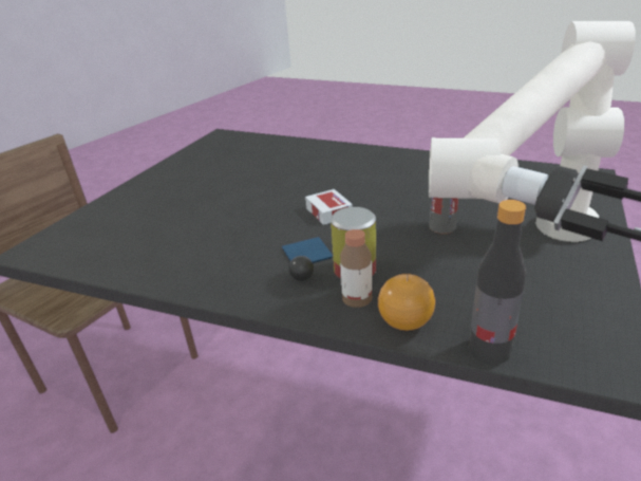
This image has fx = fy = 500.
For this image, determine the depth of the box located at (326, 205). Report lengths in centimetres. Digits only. 103.0
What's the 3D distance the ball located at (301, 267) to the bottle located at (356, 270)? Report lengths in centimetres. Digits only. 12.0
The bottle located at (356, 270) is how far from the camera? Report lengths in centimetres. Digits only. 75.0
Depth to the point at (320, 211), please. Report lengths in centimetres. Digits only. 101.4
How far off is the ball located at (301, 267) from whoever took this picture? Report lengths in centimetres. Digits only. 83.4
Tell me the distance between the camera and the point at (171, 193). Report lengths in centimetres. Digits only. 119.0
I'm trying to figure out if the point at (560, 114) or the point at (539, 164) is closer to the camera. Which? point at (560, 114)
